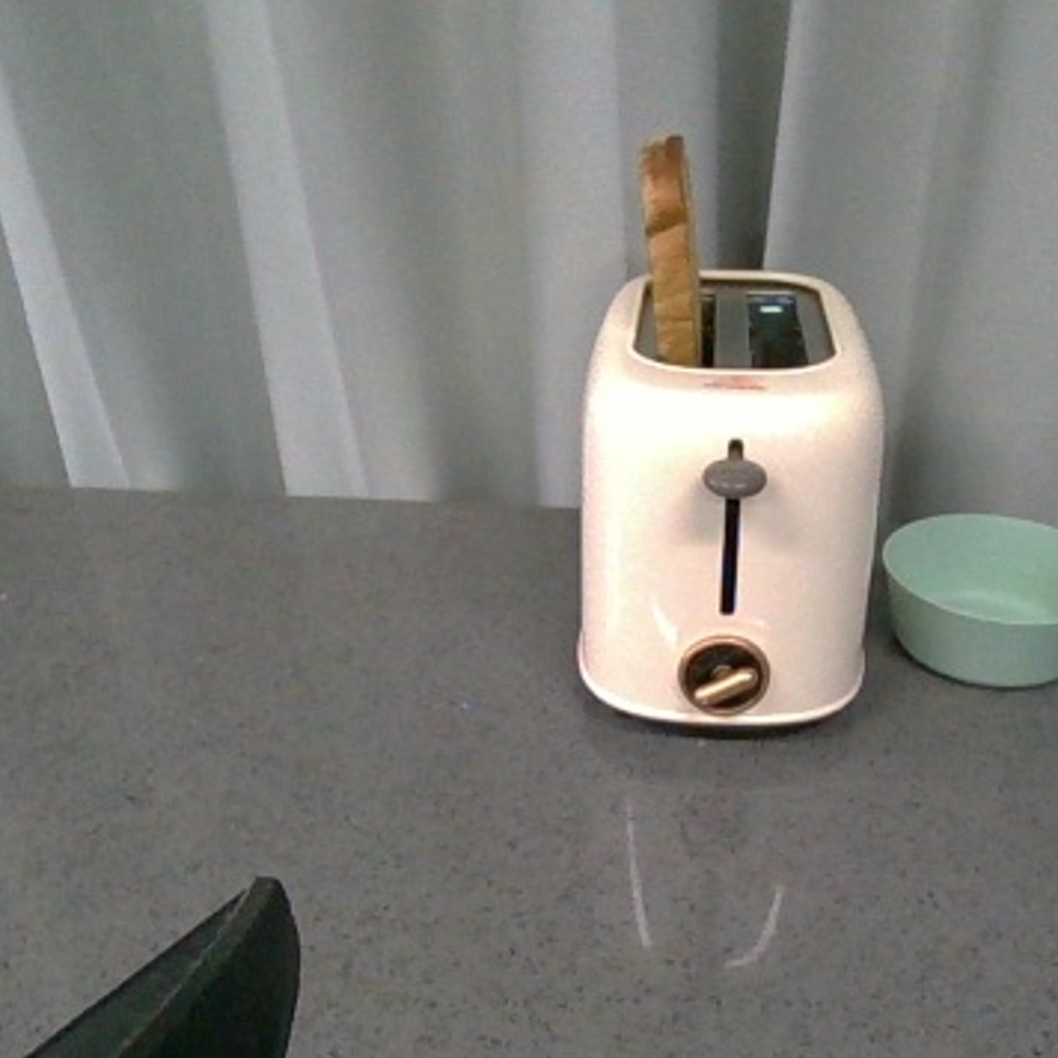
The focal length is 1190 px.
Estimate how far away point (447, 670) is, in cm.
61.0
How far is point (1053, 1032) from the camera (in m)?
0.407
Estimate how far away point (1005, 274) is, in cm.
68.3
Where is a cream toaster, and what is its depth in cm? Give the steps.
Position in the image: (729, 471)
Endpoints: (584, 494), (875, 504)
Size in the image = sqrt((875 - 584)^2 + (504 - 494)^2) = 291 px
Physical size ≈ 12.3 cm
Distance = focal length * physical size / size in the image = 1190 * 12.3 / 291 = 50.3 cm
